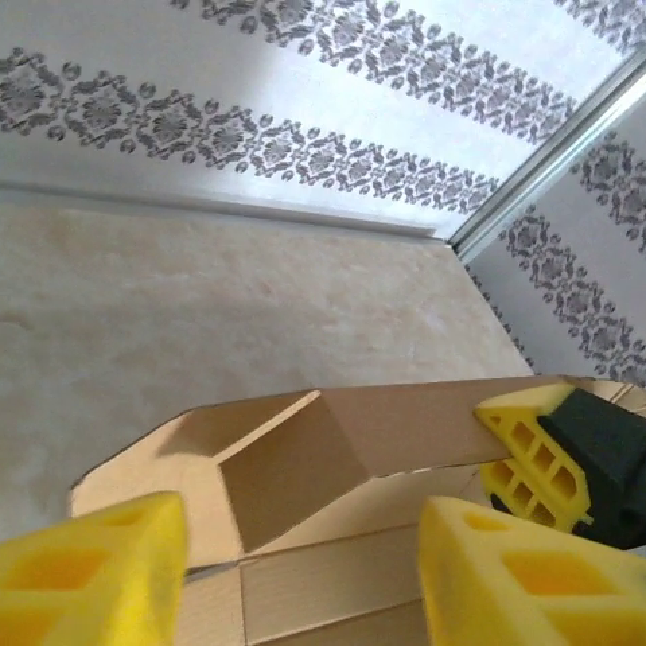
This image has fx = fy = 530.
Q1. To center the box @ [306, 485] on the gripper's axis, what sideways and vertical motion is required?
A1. Right 0.1 cm, then down 7.2 cm.

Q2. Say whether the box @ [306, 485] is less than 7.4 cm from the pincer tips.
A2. No.

